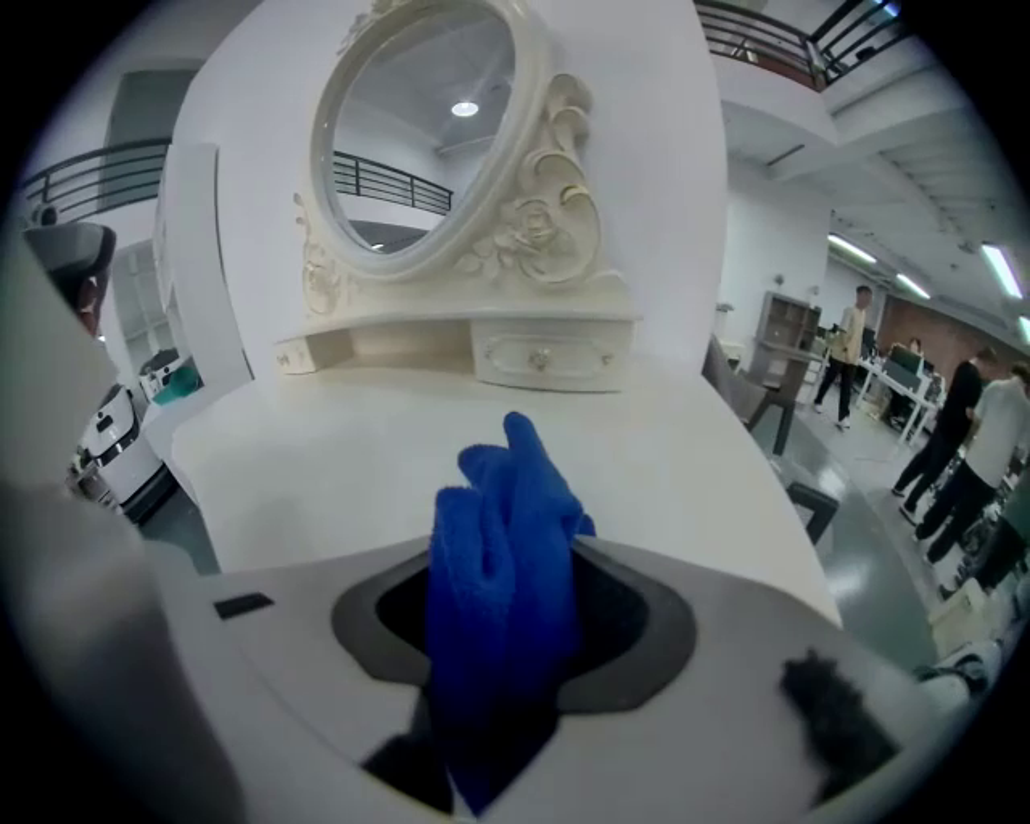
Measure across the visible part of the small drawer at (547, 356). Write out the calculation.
Real span ≈ 16.6 cm
Edges: (475, 356), (626, 356)
Span in the image = 626 − 475 = 151 px
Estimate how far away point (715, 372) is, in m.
0.40
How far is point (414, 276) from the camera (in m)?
0.36
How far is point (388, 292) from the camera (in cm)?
39.7
